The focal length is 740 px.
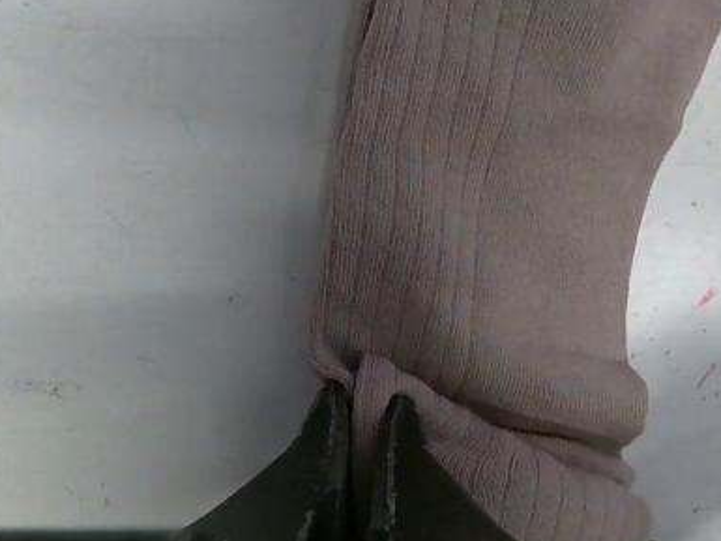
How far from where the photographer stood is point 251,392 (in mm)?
150

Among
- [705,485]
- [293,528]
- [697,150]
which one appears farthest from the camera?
[705,485]

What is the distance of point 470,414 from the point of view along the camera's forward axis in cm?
15.6

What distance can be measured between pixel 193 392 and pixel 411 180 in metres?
0.059

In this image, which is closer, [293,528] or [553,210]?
[293,528]

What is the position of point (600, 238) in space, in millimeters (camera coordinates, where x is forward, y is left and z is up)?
(165, -55, 7)

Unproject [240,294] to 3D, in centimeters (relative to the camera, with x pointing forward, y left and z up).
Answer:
(14.1, 2.3, -0.5)

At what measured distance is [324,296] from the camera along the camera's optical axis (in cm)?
14.5

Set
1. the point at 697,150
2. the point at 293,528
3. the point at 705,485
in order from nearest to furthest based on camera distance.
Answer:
1. the point at 293,528
2. the point at 697,150
3. the point at 705,485

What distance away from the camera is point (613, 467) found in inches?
6.83

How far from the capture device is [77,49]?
11.7 centimetres

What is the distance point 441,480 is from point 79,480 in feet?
0.264

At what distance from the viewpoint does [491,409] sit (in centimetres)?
15.8

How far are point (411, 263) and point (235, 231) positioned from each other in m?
0.035

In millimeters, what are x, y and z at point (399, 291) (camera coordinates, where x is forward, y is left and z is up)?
(147, -8, -4)

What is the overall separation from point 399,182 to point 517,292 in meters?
0.037

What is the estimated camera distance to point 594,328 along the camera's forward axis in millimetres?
169

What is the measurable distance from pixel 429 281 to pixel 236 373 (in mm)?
43

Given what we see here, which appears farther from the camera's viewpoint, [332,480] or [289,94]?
[289,94]

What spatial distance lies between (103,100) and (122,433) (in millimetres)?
62

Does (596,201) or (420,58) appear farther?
(596,201)

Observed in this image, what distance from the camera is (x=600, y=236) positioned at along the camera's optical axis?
16.5 centimetres

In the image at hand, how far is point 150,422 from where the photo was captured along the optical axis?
5.63 inches
